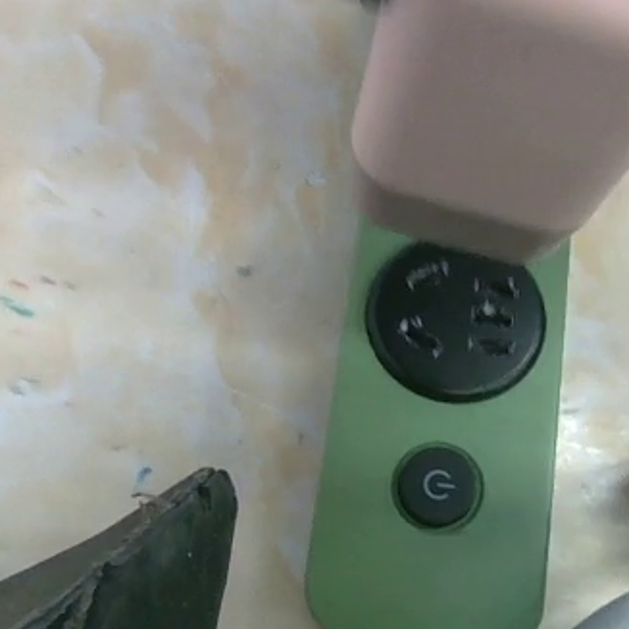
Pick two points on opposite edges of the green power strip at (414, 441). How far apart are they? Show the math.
Actual size ≈ 4.4 cm
Edges: (328, 433), (554, 455)
Size in the image = √((554 - 328)² + (455 - 433)²) = 227 px
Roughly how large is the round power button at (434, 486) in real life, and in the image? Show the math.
Actual size ≈ 1.6 cm
Edges: (395, 486), (479, 486)
Size in the image = 479 - 395 = 84 px
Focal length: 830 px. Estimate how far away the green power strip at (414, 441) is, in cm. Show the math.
Depth = focal length · actual size / size in the image = 830 · 4.4 / 227 = 16.1 cm
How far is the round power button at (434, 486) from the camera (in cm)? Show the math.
Depth = focal length · actual size / size in the image = 830 · 1.6 / 84 = 15.8 cm
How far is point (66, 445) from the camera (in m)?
0.184
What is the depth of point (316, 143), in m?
0.211
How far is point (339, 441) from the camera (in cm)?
16.1
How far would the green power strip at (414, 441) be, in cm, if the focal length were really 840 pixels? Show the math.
Depth = focal length · actual size / size in the image = 840 · 4.4 / 227 = 16.3 cm
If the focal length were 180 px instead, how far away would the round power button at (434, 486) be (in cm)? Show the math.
Depth = focal length · actual size / size in the image = 180 · 1.6 / 84 = 3.4 cm
